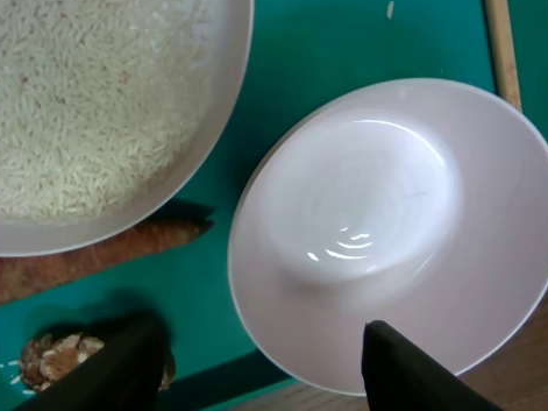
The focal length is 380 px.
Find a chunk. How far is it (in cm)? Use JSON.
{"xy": [65, 355], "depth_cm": 17.0}
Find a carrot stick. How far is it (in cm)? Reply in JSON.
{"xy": [44, 268], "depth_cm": 15.1}
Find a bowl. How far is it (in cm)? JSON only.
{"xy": [398, 231], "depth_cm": 17.6}
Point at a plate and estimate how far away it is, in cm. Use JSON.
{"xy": [56, 108], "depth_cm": 14.5}
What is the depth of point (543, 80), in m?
0.154
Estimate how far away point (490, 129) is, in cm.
13.1
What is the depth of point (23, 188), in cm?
15.6
